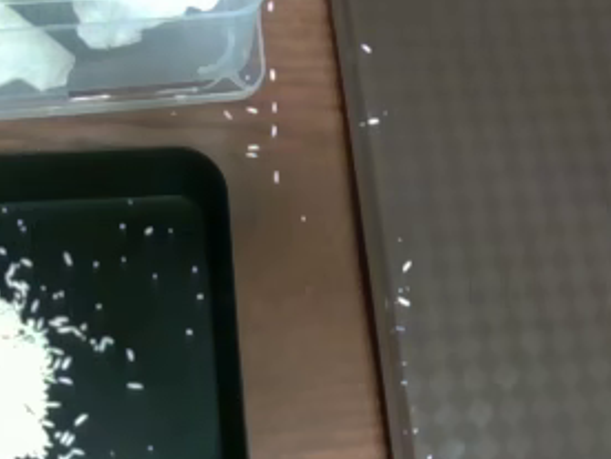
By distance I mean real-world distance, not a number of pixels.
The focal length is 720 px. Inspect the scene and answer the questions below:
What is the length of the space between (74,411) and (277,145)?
181 millimetres

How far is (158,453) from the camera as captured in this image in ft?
1.116

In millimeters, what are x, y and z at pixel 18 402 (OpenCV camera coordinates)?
(-140, 84, 337)

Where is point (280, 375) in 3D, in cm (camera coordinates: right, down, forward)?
(-1.4, 7.5, 36.6)

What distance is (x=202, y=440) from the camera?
1.135ft

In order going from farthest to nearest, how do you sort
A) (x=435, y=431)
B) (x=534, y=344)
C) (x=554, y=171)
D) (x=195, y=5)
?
(x=554, y=171) > (x=534, y=344) > (x=435, y=431) > (x=195, y=5)

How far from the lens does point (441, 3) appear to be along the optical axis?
45.7 centimetres

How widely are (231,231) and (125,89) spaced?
113mm

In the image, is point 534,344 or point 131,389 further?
point 534,344

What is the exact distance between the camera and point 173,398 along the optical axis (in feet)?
1.151

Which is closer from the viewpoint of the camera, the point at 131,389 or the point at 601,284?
the point at 131,389

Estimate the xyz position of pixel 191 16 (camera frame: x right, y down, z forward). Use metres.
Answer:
(-0.055, -0.101, 0.350)

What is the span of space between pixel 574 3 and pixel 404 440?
295 mm

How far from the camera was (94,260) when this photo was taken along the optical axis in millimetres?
368

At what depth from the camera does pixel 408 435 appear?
36.3cm

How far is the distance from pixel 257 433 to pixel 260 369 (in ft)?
0.107

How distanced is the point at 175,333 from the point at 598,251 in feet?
0.787

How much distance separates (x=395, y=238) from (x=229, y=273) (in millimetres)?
98

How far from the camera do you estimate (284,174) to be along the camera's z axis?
404 millimetres

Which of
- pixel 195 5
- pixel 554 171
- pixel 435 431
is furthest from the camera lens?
pixel 554 171

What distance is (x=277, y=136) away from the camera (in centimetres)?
41.1

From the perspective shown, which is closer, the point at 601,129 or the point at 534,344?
the point at 534,344

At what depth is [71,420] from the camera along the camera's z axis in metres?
0.339
